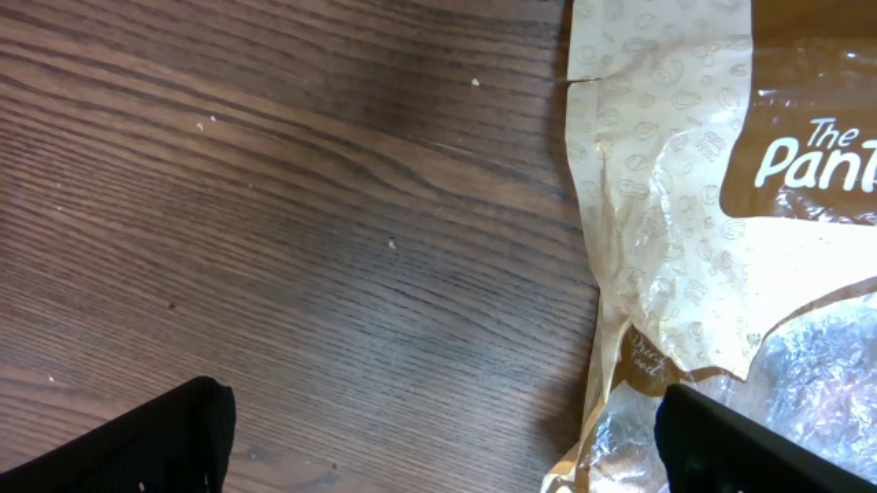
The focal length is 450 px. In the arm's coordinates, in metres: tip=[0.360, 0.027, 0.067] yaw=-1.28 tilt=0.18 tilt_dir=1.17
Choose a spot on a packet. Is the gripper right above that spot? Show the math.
Packet: at (722, 130)
Where the gripper would land: (464, 271)
Error right in the image ≈ 0.067 m
Error up in the image ≈ 0.055 m
Image right, in the arm's axes = (cos(yaw), sin(yaw)) = (cos(-1.28), sin(-1.28)) = (0.287, -0.958)
Image up, in the arm's axes = (-sin(yaw), cos(yaw)) = (0.958, 0.287)
Move = error right * image right + error up * image up = 0.067 * (0.287, -0.958) + 0.055 * (0.958, 0.287) = (0.072, -0.048) m
Target = tip + move = (0.360, 0.027) + (0.072, -0.048) = (0.432, -0.021) m
Distance to move = sqrt(0.072^2 + (-0.048)^2) = 0.087 m
Lined up (within 0.02 m)? 0.087 >= 0.02, so no
